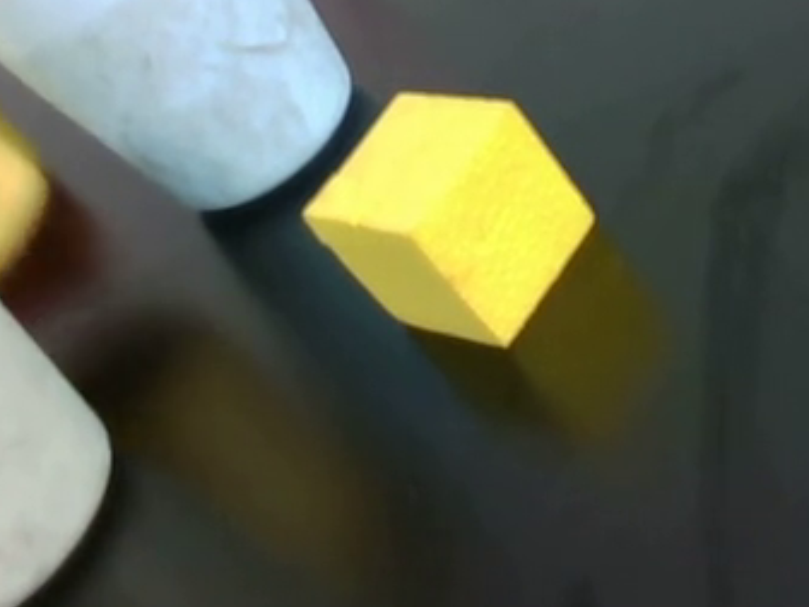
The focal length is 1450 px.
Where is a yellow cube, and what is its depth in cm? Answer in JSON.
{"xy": [451, 213], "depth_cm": 24.9}
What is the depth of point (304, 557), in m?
0.253
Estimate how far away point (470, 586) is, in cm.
23.0
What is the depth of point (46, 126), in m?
0.441
